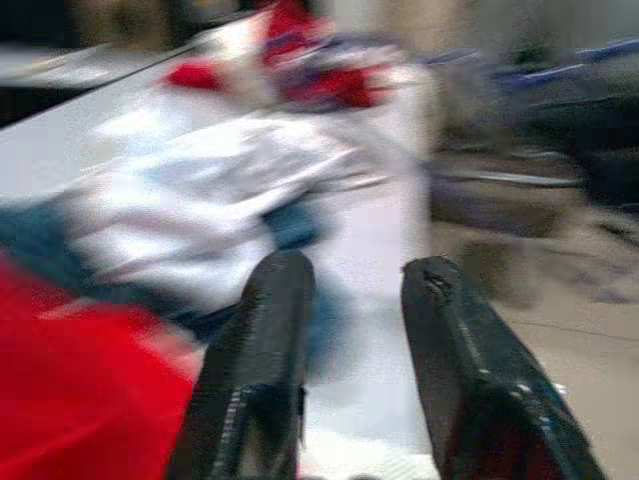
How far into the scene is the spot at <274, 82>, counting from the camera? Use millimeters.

726 mm

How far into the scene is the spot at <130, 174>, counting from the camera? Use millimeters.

251 mm

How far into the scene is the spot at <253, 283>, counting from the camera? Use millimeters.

80 mm

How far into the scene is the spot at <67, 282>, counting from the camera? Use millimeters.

251 mm

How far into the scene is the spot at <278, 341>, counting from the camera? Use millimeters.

63 mm

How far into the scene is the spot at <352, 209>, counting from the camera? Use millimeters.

464 mm

